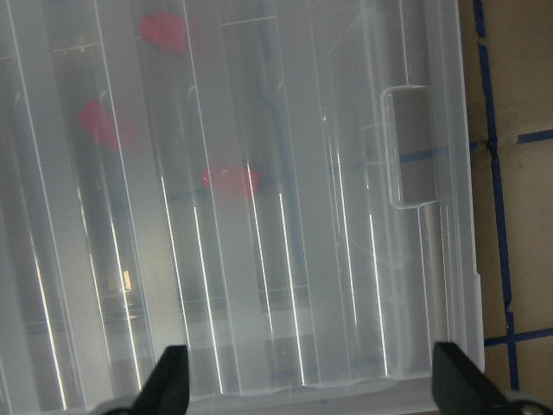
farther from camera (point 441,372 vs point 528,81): Point 528,81.
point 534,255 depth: 471 millimetres.
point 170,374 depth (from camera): 124 millimetres.
